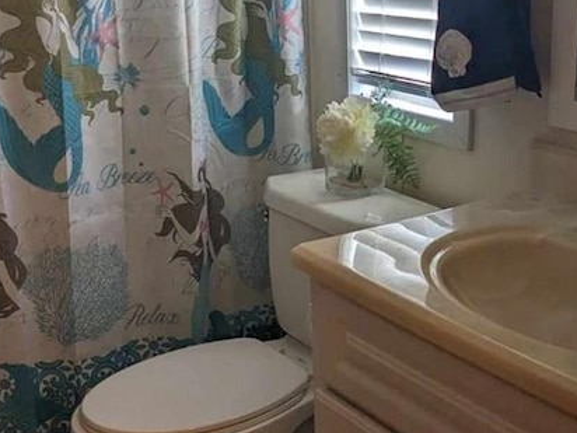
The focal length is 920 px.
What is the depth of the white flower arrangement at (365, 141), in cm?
193.2
